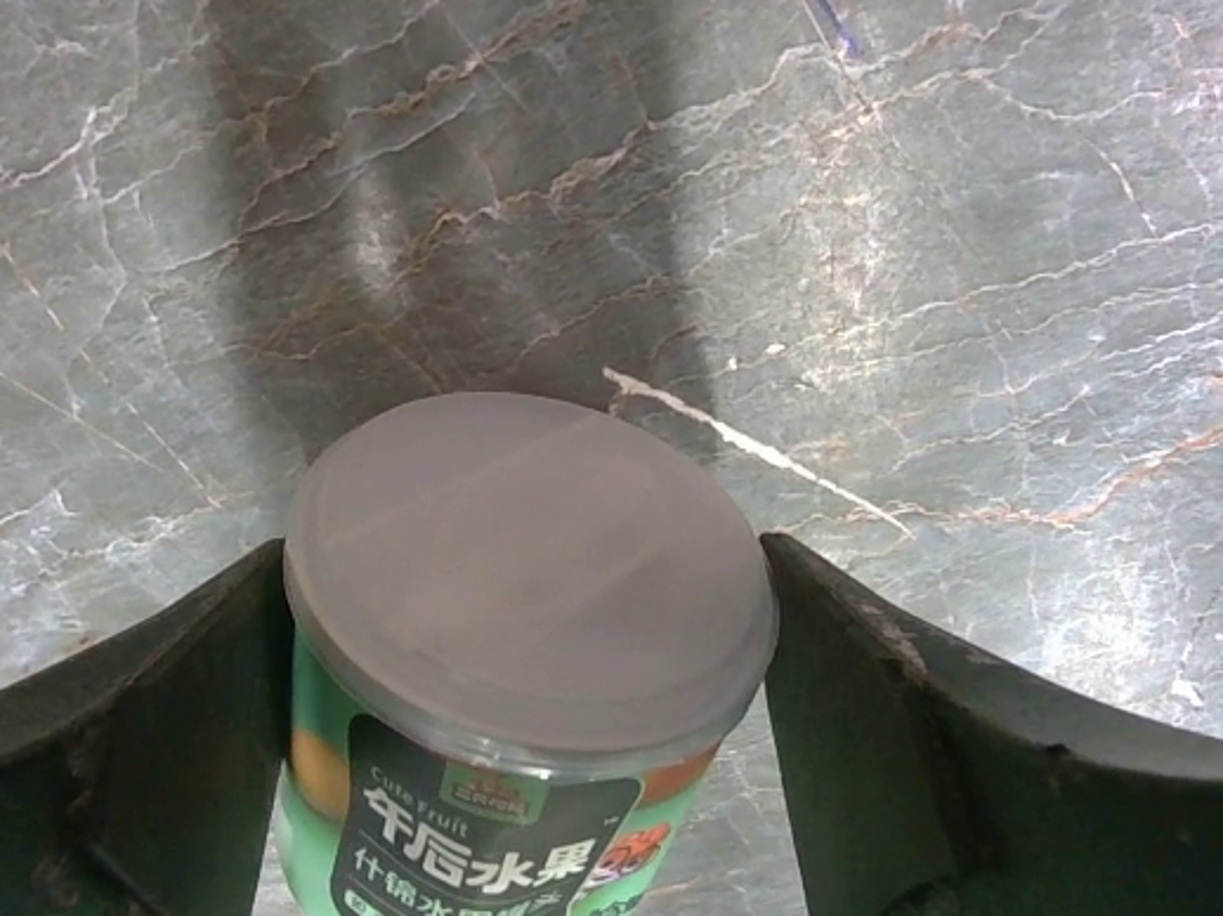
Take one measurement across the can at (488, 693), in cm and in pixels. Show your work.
Physical size ≈ 5.8 cm
Edges: (295, 688), (750, 701)
Apparent size = √((750 − 295)² + (701 − 688)²) = 455 px
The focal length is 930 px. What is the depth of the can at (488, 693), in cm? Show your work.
Distance from the camera = focal length × physical size / apparent size = 930 × 5.8 / 455 = 11.9 cm
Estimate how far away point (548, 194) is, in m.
0.137
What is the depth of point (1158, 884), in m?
0.053
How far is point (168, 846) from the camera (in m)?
0.092
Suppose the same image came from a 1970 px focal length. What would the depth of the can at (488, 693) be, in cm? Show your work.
Distance from the camera = focal length × physical size / apparent size = 1970 × 5.8 / 455 = 25.1 cm
